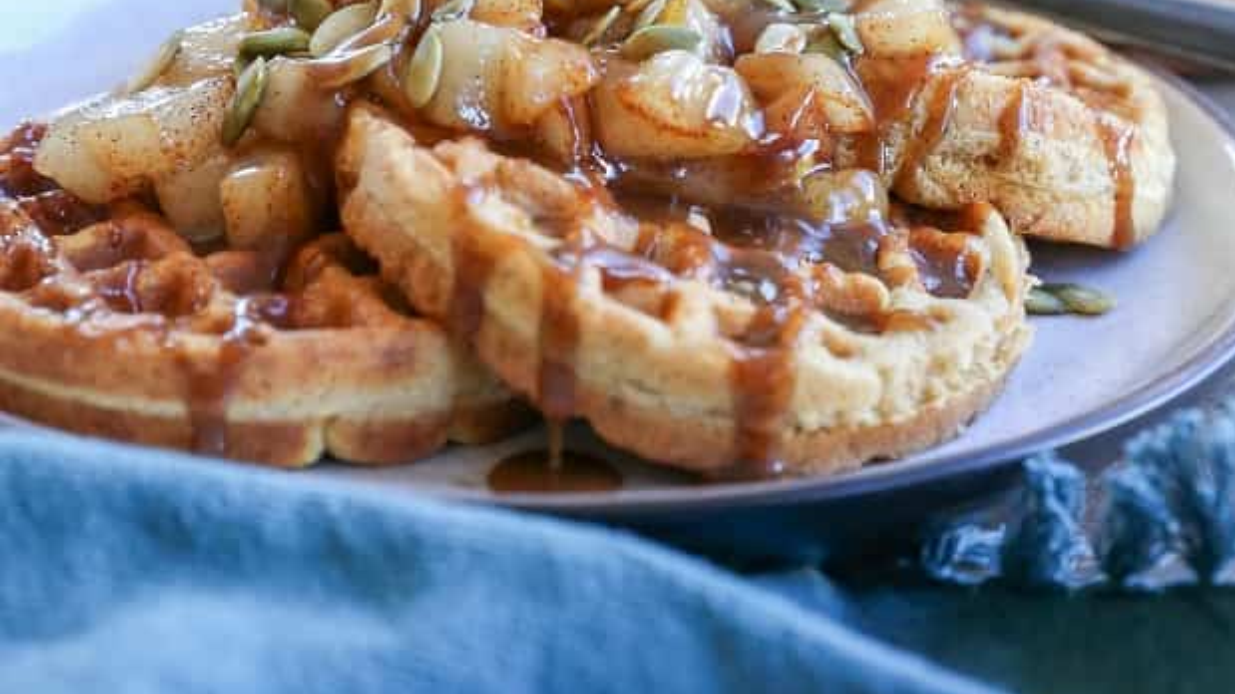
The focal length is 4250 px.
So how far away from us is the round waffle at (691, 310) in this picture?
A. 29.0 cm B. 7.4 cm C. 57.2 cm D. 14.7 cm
C
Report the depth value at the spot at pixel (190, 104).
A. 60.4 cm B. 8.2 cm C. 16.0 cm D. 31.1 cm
A
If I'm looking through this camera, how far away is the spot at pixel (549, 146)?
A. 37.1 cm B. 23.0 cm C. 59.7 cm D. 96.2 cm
C
